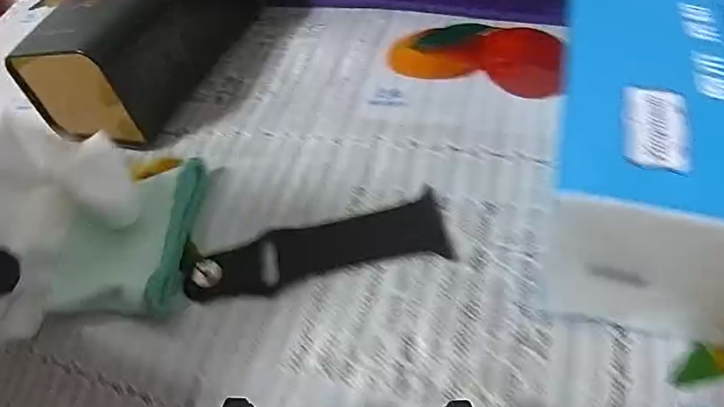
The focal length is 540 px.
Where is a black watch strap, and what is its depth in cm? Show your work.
Position in the image: (327, 242)
Edges: (185, 276), (445, 222)
Apparent span = sqrt((445 - 185)^2 + (276 - 222)^2) = 266 px
Actual span ≈ 9.3 cm
Depth = focal length * actual span / apparent span = 540 * 9.3 / 266 = 18.9 cm
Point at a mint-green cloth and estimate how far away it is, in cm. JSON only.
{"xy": [126, 250], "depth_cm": 18.9}
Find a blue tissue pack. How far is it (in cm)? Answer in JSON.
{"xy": [695, 93], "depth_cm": 11.3}
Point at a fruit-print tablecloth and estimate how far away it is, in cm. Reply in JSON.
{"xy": [336, 171], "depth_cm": 20.3}
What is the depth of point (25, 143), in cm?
17.8
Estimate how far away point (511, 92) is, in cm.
20.8
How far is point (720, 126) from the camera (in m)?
0.107
